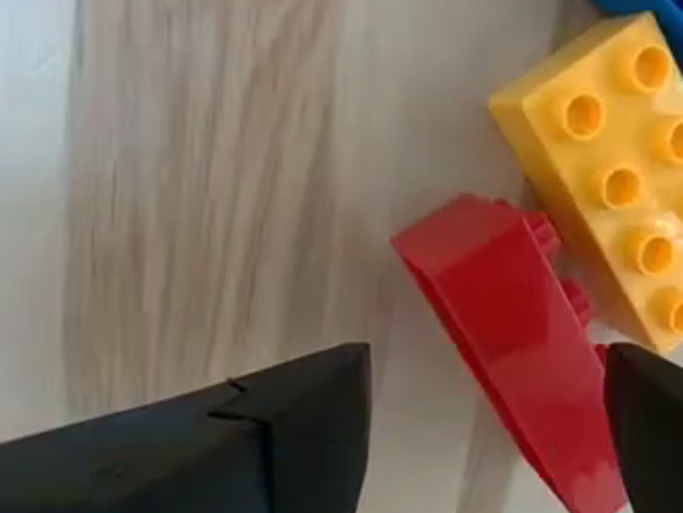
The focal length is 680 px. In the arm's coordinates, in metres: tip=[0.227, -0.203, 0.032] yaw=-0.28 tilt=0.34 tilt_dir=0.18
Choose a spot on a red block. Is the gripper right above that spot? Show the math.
Red block: pixel (511, 347)
Where the gripper would land: (468, 354)
Offset right in the image ≈ 0.008 m
Offset up in the image ≈ 0.001 m
Image right, in the arm's axes = (cos(yaw), sin(yaw)) = (cos(-0.28), sin(-0.28)) = (0.961, -0.276)
Image up, in the arm's axes = (-sin(yaw), cos(yaw)) = (0.276, 0.961)
Move = offset right × image right + offset up × image up = 0.008 × (0.961, -0.276) + 0.001 × (0.276, 0.961) = (0.008, -0.001) m
Goal = tip + move = (0.227, -0.203) + (0.008, -0.001) = (0.235, -0.204) m
Length of the move = √(0.008² + (-0.001)²) = 0.008 m
Lined up (within 0.02 m)? 0.008 < 0.02, so yes
